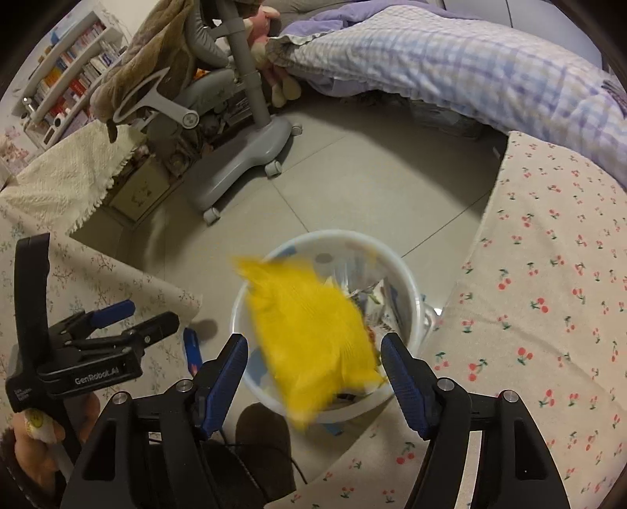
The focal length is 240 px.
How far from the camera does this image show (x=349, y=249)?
255 millimetres

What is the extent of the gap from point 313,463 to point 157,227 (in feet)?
4.30

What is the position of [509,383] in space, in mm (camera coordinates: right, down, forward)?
(138, 77, 117)

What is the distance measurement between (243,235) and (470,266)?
72.3 cm

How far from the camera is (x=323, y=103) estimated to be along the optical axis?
3.643 ft

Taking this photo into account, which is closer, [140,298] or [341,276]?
[341,276]

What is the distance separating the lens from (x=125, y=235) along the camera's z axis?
1.23 m

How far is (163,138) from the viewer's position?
2.056 ft

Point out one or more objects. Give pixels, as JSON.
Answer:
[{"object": "purple-checked quilt", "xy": [451, 67]}]

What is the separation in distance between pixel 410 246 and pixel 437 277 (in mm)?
104

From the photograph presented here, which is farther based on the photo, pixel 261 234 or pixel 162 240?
pixel 162 240

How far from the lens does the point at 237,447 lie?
0.36 metres

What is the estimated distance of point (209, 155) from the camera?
102.3 cm

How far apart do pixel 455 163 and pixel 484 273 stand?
63.9 cm

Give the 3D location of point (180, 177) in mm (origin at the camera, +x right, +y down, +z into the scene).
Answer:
(-844, -616, 1253)

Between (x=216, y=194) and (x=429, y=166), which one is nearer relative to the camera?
(x=429, y=166)

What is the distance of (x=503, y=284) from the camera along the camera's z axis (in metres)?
0.15

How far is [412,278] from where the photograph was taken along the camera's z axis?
0.644ft
